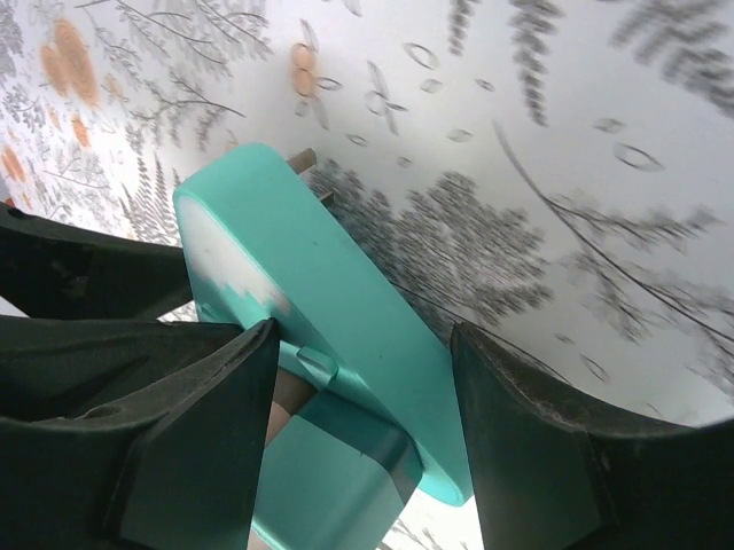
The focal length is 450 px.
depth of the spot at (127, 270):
187 millimeters.
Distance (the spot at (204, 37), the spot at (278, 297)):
114 millimeters.
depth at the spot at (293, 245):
133 millimeters.
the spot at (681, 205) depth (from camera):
95 millimeters.
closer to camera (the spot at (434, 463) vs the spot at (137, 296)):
The spot at (434, 463).
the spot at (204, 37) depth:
176 millimeters.
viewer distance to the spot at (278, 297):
134 millimeters.
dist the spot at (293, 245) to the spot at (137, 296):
101 millimeters.
